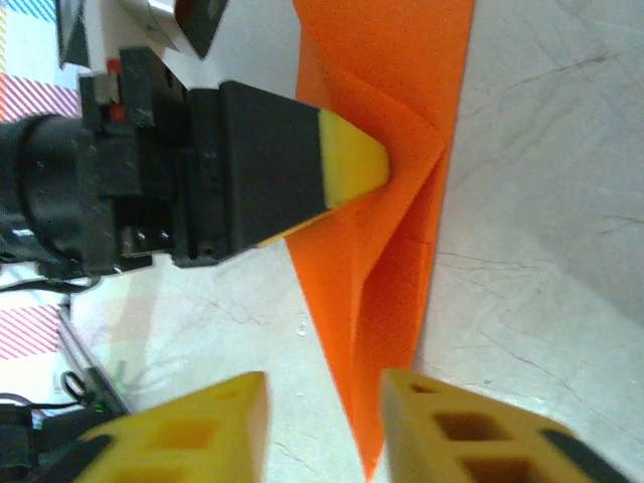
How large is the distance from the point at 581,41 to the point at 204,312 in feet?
0.831

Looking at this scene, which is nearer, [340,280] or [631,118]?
[631,118]

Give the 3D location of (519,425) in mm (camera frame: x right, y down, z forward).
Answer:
(33, 30, 64)

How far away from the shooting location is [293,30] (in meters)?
0.208

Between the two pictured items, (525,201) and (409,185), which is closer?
(525,201)

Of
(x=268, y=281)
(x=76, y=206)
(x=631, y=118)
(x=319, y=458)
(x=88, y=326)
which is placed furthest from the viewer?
(x=88, y=326)

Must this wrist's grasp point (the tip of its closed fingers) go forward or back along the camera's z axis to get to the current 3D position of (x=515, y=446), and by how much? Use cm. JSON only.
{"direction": "back", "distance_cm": 3.4}

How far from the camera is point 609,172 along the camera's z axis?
10.9 cm

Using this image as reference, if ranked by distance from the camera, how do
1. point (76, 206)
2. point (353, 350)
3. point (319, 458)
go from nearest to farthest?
point (76, 206), point (353, 350), point (319, 458)

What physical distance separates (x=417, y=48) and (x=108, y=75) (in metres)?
0.111

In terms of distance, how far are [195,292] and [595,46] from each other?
10.37 inches

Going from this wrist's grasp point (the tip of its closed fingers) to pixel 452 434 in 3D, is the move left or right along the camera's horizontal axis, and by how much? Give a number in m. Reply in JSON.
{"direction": "right", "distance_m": 0.024}

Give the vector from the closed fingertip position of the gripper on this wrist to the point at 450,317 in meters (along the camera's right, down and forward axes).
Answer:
(0.047, -0.008, 0.052)

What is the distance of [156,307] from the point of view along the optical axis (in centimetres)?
34.6

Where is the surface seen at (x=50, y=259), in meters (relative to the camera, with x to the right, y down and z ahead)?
(-0.098, 0.006, 0.144)

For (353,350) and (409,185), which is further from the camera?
(353,350)

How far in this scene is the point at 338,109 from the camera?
7.26 inches

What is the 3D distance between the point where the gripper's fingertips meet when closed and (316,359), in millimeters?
107

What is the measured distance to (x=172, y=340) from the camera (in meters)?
0.322

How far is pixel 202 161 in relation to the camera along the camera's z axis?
0.138m

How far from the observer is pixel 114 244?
11.1 cm

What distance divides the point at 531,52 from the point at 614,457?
121mm

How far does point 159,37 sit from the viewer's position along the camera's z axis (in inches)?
6.13

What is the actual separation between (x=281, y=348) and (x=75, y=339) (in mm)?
487

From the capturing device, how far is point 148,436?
65 mm

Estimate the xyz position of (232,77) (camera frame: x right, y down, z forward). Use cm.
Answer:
(-5.4, -10.6, 25.3)
